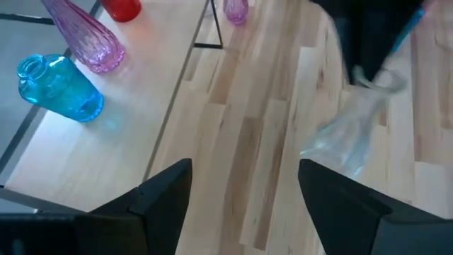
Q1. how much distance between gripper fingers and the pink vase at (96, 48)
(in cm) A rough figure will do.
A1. The Euclidean distance from the gripper fingertips to the pink vase at (96, 48) is 34 centimeters.

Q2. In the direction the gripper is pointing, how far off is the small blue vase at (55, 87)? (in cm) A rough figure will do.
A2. In the gripper's forward direction, the gap from the tips to the small blue vase at (55, 87) measures 18 centimeters.

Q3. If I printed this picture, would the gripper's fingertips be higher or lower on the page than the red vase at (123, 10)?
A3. The gripper's fingertips are lower in the picture.

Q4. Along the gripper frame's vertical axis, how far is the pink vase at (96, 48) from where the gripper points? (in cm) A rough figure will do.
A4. For the arm to point straight at the pink vase at (96, 48), its up/down shift in the gripper's frame is 5 centimeters up.

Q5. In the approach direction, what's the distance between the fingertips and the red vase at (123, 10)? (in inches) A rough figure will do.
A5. In the pointing direction, the distance still to close between the jaws and the red vase at (123, 10) is 13 inches.

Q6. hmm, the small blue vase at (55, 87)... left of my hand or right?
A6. With respect to the fingers, the small blue vase at (55, 87) is located on the left.

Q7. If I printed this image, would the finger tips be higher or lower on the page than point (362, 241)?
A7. In the image, the finger tips appear higher than point (362, 241).

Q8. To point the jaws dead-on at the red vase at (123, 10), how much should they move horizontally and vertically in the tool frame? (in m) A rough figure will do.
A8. In gripper coordinates, pointing the fingers straight at the red vase at (123, 10) calls for a shift of 0.19 meters to the left and 0.12 meters up.

